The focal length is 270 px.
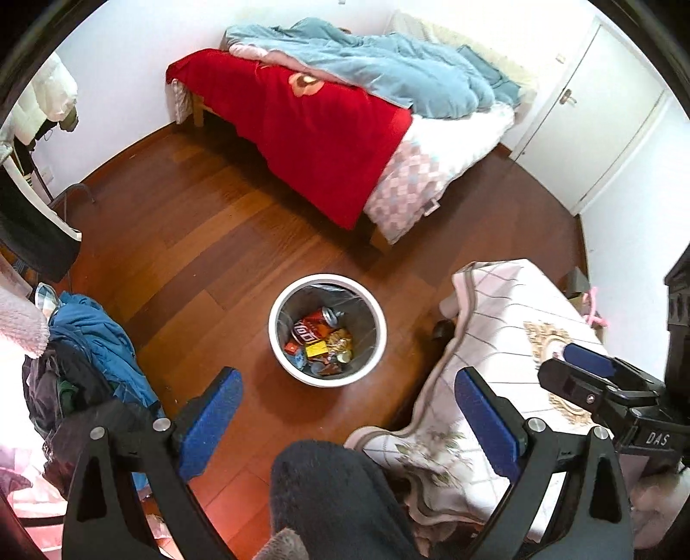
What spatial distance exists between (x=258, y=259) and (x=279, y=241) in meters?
0.107

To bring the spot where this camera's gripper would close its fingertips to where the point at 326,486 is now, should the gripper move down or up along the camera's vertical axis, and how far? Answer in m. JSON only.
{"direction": "down", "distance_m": 0.183}

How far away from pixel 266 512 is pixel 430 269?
1024 mm

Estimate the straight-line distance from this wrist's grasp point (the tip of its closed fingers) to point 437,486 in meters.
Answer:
0.321

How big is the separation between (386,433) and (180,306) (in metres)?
0.709

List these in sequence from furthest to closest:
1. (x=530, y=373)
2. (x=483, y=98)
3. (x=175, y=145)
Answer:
(x=175, y=145) > (x=483, y=98) > (x=530, y=373)

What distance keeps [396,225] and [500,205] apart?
114.5 centimetres

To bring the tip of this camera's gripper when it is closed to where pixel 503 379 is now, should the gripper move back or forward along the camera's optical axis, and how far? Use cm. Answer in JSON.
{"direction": "forward", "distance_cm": 25.1}

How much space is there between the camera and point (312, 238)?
95.9cm

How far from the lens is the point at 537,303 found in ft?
1.597

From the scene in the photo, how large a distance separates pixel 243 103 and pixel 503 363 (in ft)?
3.866

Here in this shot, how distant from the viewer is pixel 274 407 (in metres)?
0.669

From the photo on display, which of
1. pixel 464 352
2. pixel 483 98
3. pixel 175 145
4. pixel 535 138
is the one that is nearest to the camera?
pixel 464 352

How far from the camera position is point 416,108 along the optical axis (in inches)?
25.81

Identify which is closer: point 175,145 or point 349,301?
point 349,301

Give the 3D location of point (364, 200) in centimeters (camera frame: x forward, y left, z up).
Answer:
(78.1, -5.1, 28.4)

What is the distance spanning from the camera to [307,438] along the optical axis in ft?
2.129

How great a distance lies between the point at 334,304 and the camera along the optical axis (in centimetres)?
65.0

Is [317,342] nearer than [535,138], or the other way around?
[317,342]

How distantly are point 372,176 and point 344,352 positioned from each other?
50.5 cm

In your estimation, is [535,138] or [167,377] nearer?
[167,377]

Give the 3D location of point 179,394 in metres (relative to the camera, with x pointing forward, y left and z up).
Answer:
(0.610, 0.485, -0.294)

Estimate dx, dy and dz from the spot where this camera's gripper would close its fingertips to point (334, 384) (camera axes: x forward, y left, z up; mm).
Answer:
(350, 25, -140)

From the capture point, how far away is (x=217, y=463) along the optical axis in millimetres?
551

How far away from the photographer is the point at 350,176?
0.757 metres

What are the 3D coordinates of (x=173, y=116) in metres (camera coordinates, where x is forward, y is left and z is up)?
(1.054, 1.038, 1.050)

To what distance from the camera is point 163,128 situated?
3.456 feet
